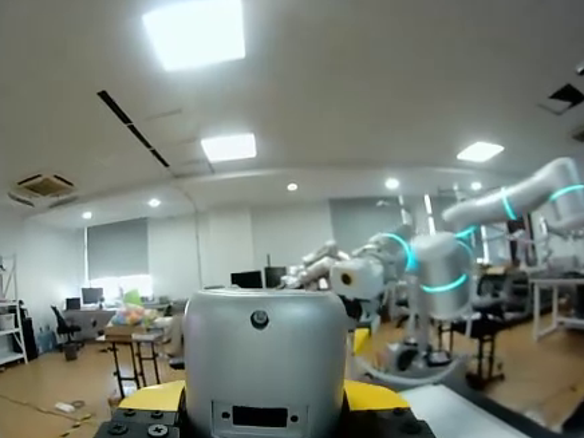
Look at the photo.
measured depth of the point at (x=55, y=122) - 1.8 m
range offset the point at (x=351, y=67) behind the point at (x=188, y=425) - 2.0 m
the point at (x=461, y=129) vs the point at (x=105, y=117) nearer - The point at (x=105, y=117)
